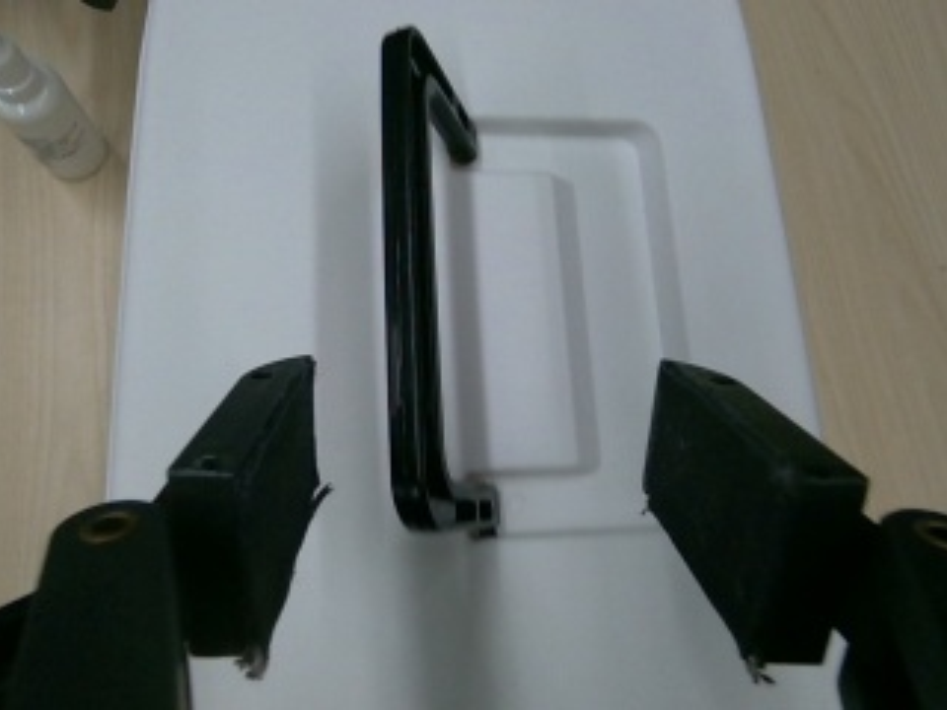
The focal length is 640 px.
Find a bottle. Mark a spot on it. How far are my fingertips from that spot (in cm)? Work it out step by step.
Where the fingertips would meet: at (469, 404), depth ≈ 11.2 cm
Bottle: at (34, 105), depth ≈ 26.3 cm
Ahead = object depth − fingertip depth = 26.3 − 11.2 = 15.1 cm
Right of the fingertips ≈ -16.7 cm
Down from the fingertips ≈ -11.2 cm
Straight-line distance = √(ahead² + right² + down²) = √(15.1² + (-16.7)² + (-11.2)²) = 25.1 cm
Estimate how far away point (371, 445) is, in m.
0.150
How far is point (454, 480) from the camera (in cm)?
15.1
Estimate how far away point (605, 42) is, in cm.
18.5
